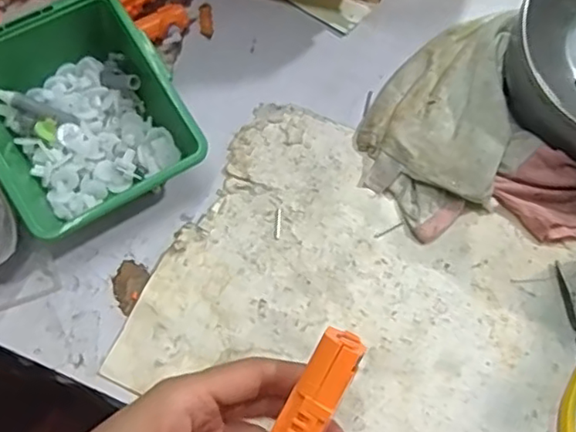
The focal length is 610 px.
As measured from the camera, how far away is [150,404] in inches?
10.20

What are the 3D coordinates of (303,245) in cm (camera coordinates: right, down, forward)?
(1.0, 1.8, 37.7)

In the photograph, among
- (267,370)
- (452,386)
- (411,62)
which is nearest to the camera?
(267,370)

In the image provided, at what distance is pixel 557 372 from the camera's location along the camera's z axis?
1.147 feet

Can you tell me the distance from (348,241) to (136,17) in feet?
0.713

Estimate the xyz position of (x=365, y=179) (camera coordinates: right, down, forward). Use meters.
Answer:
(0.050, -0.024, 0.395)

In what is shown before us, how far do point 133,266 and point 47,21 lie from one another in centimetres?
15.5

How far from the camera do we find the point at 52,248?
1.220ft

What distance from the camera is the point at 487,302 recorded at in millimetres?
366

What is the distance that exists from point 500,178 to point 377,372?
143 mm

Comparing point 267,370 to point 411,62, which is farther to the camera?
point 411,62

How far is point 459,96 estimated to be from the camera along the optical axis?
1.307 feet

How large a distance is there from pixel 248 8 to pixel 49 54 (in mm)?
145

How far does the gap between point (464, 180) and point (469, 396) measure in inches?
5.03

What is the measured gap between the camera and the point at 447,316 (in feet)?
1.191

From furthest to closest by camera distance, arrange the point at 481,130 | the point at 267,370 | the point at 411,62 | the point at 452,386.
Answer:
1. the point at 411,62
2. the point at 481,130
3. the point at 452,386
4. the point at 267,370

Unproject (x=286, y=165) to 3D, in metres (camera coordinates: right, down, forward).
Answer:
(-0.001, -0.033, 0.400)

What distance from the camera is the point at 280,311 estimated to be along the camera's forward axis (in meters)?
0.359

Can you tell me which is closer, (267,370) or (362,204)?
(267,370)

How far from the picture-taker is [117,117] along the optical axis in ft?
1.283

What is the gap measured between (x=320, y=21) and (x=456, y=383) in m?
0.266

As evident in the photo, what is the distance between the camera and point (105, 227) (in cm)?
37.9

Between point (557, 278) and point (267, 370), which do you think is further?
point (557, 278)
